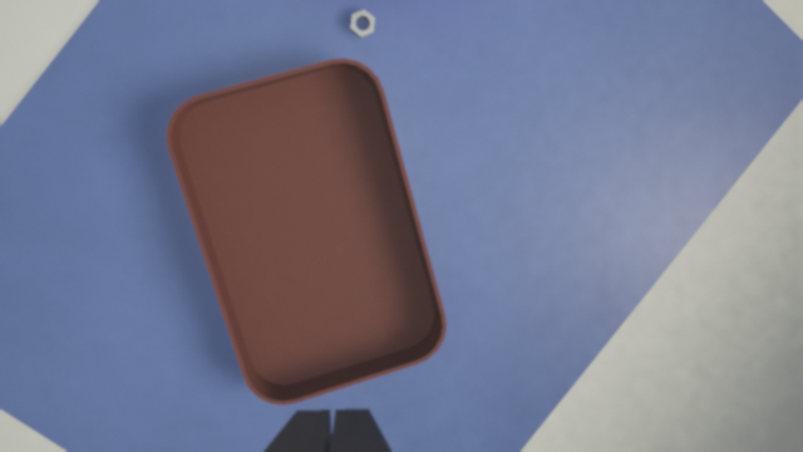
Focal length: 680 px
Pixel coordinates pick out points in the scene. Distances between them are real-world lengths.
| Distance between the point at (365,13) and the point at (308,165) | 11.3 centimeters |
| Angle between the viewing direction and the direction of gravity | 11° |
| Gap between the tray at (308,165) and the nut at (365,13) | 2.0 centimeters |
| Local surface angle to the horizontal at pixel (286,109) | 0° |
